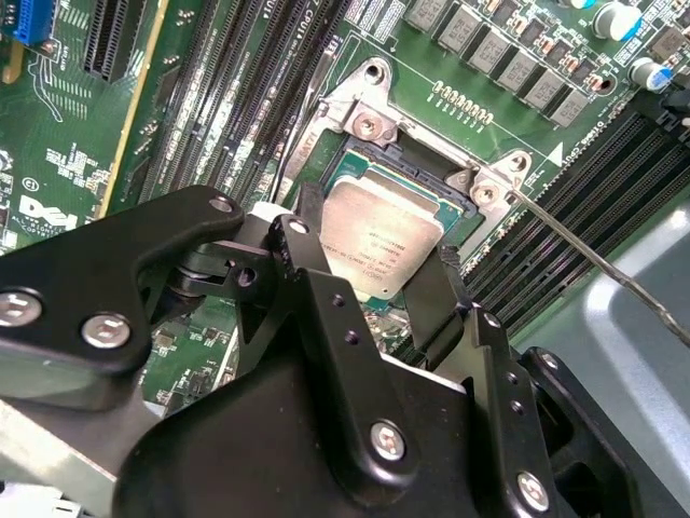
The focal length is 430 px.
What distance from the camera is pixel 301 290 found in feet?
0.288

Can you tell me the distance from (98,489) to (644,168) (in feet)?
0.544

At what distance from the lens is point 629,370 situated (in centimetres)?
14.8

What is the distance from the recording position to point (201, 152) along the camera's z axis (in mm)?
135

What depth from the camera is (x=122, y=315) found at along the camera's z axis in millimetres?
65

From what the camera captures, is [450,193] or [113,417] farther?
[450,193]

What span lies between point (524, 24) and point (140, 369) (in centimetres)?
12.5

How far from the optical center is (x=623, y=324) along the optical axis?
15.8cm

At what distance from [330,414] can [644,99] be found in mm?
130

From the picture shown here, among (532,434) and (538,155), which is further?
(538,155)

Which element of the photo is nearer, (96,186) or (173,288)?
(173,288)

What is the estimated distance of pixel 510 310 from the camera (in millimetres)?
178

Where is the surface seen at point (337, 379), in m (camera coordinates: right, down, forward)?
(-0.001, 0.020, 0.069)

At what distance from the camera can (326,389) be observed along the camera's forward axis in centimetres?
6.9

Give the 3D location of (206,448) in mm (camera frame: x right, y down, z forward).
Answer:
(-18, 25, 56)

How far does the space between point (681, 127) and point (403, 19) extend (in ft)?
0.282

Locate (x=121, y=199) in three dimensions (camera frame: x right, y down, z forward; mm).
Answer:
(-63, -16, 121)

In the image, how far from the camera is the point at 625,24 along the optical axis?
0.109 m

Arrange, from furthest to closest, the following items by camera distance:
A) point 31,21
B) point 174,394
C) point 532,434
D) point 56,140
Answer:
point 174,394 > point 56,140 > point 31,21 > point 532,434

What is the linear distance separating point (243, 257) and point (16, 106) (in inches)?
3.61

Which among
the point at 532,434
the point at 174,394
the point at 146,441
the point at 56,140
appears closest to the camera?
the point at 146,441

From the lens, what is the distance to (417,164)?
0.461ft

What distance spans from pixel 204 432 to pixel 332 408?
0.75 inches
